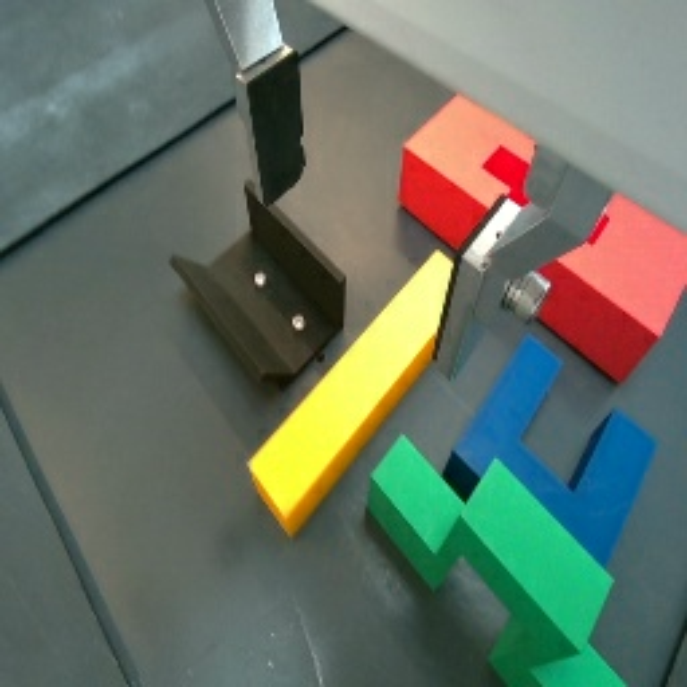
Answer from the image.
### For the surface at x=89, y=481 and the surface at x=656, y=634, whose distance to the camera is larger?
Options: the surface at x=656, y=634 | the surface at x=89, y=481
the surface at x=89, y=481

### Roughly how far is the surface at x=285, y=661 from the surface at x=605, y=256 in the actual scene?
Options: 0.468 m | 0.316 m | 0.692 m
0.316 m

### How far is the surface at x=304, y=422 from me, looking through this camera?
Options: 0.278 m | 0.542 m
0.278 m

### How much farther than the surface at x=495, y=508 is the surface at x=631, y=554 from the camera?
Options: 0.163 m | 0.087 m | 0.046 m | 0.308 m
0.087 m

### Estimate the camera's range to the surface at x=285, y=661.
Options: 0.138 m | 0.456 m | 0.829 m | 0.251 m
0.251 m

